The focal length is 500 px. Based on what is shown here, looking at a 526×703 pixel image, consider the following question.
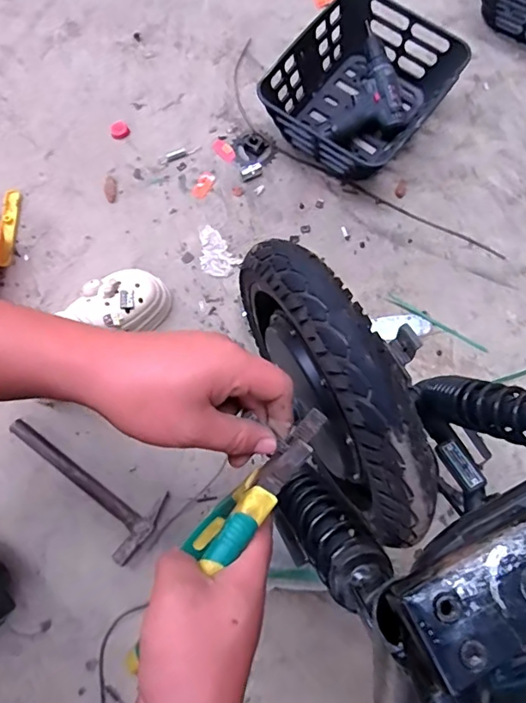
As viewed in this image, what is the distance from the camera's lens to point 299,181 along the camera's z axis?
96.5 centimetres

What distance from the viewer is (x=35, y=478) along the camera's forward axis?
81.1cm

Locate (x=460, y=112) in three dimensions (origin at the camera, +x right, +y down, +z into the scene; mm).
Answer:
(407, -493, 1027)

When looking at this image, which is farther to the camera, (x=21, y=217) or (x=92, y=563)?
(x=21, y=217)

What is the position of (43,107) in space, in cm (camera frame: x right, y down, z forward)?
(-43.7, -48.5, 99.7)

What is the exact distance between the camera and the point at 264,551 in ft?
1.08

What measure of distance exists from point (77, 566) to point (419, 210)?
2.804 ft

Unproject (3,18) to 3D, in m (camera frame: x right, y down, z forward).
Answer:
(-0.545, -0.697, 1.047)

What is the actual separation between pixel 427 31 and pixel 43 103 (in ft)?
2.53

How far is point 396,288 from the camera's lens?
0.90 meters

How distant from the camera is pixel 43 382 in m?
0.28

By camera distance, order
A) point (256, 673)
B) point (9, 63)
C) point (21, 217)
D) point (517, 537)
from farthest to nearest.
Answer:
1. point (9, 63)
2. point (21, 217)
3. point (256, 673)
4. point (517, 537)

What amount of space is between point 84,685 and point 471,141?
1163 mm

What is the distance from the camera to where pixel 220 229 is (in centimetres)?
92.7

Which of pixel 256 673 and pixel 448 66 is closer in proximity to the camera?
pixel 256 673

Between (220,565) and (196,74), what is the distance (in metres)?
1.02

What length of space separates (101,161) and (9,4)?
0.44 meters

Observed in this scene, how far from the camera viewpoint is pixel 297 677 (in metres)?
0.74

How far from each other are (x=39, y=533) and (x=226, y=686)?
0.63 metres

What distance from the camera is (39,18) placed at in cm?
104.8

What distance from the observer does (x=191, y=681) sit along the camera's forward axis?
0.854 feet

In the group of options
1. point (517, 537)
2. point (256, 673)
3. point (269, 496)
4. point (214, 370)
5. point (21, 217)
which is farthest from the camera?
point (21, 217)

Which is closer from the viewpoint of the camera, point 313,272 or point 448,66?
point 313,272
